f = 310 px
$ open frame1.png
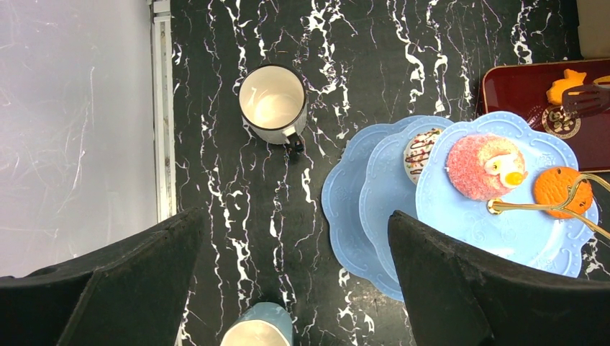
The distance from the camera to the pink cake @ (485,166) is 23 centimeters.
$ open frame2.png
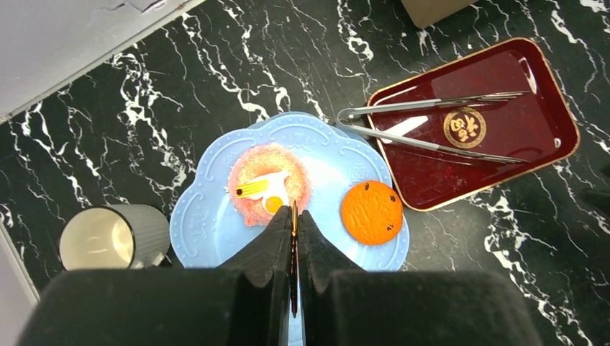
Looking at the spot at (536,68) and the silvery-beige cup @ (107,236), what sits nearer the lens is the silvery-beige cup @ (107,236).
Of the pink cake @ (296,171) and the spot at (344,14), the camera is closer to the pink cake @ (296,171).
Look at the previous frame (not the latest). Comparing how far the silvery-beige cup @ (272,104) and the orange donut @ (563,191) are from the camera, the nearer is the orange donut.
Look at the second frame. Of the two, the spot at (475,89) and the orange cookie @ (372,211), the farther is the spot at (475,89).
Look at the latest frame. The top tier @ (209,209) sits 20 centimeters from the camera.
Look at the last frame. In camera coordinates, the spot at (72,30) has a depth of 41 centimeters.
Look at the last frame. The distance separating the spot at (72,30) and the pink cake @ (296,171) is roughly 42 centimeters.
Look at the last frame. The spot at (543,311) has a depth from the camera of 40 centimeters.
